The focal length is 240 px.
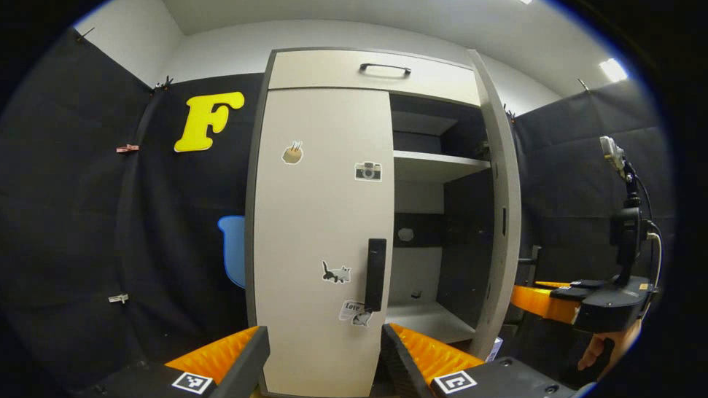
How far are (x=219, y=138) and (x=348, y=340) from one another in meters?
0.87

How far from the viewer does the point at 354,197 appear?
416mm

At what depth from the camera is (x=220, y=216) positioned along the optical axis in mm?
737

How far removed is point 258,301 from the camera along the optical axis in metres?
0.38

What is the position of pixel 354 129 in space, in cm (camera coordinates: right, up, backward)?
(0.3, 15.3, -43.3)

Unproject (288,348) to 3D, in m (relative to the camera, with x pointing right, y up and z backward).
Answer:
(-0.125, -0.349, -0.373)

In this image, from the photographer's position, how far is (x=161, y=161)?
2.324 ft

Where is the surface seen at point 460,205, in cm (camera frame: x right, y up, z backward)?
(31.2, -1.5, -63.3)

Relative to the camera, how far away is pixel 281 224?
398mm

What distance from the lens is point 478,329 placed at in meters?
0.39

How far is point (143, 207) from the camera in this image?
26.21 inches

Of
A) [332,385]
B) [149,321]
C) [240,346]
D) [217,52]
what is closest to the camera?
[240,346]

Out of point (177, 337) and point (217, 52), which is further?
point (217, 52)

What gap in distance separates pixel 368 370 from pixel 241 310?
568 millimetres

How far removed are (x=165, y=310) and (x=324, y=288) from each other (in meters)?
0.84

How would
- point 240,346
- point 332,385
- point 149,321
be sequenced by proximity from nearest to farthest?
point 240,346, point 332,385, point 149,321

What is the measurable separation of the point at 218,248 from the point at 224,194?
0.746 ft

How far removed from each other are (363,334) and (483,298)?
296 mm

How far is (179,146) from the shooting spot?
2.390 feet

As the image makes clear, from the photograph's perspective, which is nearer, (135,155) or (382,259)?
(382,259)

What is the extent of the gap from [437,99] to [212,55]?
1204 millimetres

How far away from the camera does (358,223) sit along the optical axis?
41.1cm

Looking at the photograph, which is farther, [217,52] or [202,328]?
[217,52]
